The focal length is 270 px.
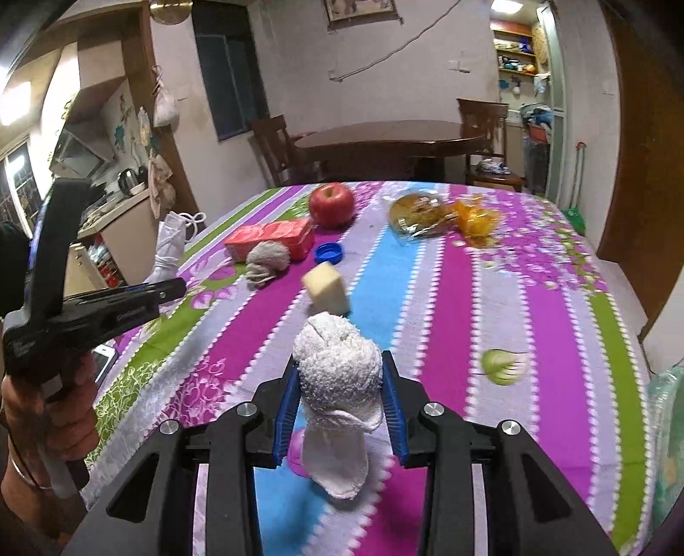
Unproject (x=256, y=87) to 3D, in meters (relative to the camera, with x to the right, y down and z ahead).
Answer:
(-0.774, -1.756, 1.877)

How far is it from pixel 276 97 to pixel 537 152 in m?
2.75

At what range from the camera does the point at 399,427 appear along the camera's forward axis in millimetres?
70

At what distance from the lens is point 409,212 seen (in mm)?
375

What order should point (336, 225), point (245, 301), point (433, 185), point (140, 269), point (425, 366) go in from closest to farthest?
point (425, 366)
point (245, 301)
point (336, 225)
point (433, 185)
point (140, 269)

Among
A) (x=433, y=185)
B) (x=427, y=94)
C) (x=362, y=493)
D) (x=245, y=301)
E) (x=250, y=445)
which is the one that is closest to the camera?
(x=250, y=445)

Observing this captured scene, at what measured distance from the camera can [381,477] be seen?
135mm

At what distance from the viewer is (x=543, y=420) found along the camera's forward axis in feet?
0.44

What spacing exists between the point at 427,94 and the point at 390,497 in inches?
95.09

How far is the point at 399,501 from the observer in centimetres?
11.9

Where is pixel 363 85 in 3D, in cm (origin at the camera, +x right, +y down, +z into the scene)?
(18.3, -167.5, 186.0)

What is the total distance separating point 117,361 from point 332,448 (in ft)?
1.11

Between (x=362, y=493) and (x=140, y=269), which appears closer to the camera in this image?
(x=362, y=493)

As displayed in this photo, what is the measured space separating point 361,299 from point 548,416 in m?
0.22

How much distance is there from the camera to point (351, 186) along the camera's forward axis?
0.61 metres

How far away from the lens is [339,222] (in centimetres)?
41.1

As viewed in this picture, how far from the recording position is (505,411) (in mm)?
153

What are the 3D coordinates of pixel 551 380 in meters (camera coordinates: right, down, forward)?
(0.176, 0.083, 0.158)

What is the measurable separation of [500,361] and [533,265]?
171mm

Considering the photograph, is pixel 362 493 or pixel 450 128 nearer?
pixel 362 493

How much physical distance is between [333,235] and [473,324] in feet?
0.83

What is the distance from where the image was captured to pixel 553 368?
0.545 feet
